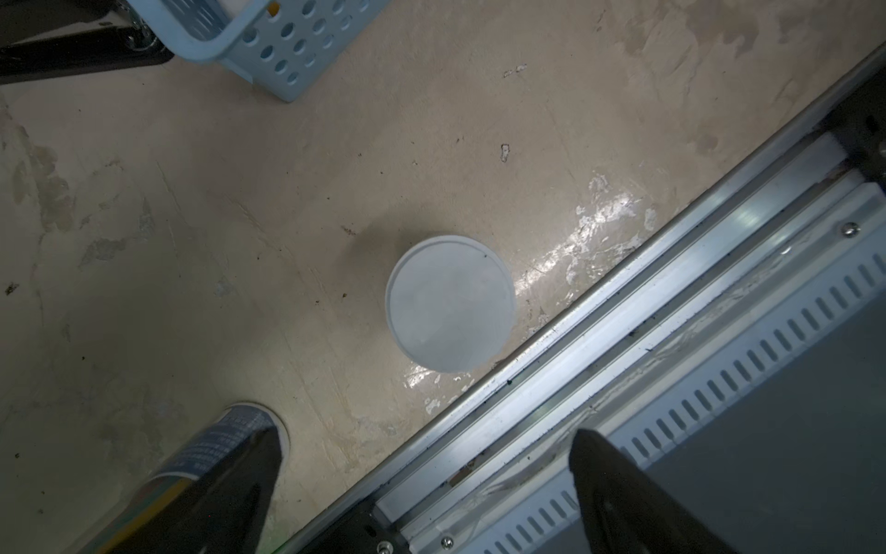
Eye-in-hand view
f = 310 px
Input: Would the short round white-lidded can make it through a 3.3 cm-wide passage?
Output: no
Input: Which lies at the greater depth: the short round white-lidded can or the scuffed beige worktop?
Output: the scuffed beige worktop
